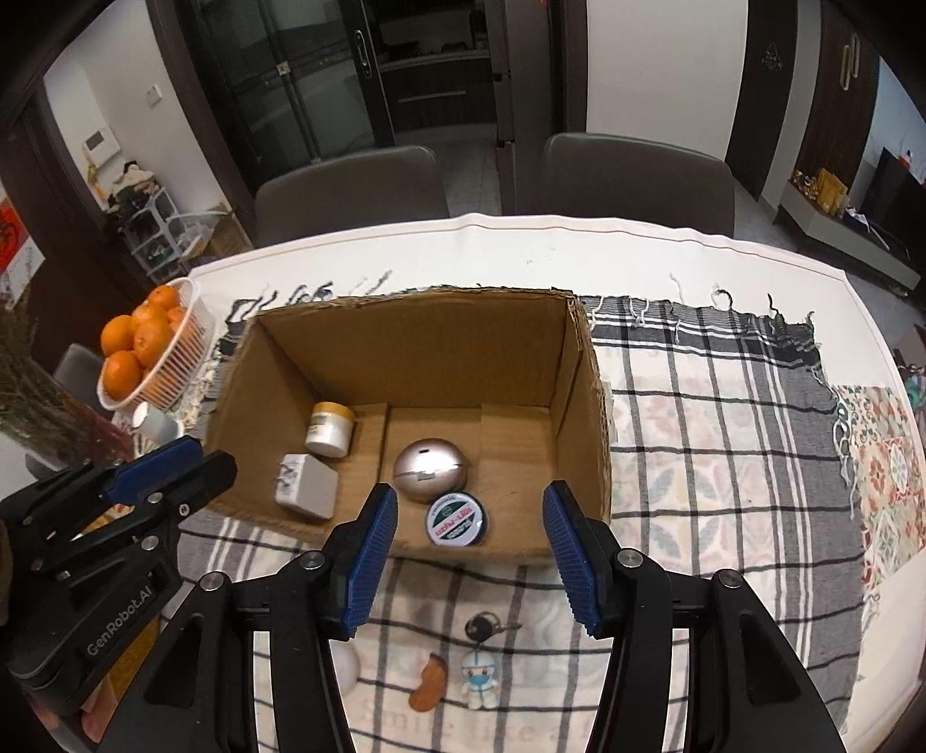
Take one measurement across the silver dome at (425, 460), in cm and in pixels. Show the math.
Actual span ≈ 5.0 cm
Edge pixels: (417, 441), (440, 496)
Span in the image = sqrt((440 - 417)^2 + (496 - 441)^2) = 60 px
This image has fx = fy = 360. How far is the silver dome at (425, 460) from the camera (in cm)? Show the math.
Distance from the camera = focal length * actual span / span in the image = 360 * 5.0 / 60 = 30.0 cm
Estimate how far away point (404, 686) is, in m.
0.22
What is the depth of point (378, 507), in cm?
10.4
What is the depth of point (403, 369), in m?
0.29
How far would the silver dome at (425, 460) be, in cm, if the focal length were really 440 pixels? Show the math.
Distance from the camera = focal length * actual span / span in the image = 440 * 5.0 / 60 = 36.7 cm
